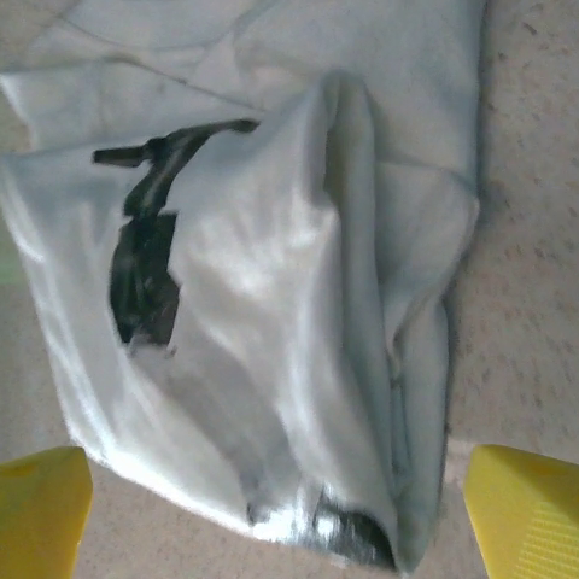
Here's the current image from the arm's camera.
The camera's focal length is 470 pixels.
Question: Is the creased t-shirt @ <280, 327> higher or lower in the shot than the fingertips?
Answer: higher

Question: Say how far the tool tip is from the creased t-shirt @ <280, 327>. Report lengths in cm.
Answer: 7.4

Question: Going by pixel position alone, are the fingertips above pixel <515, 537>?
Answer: yes

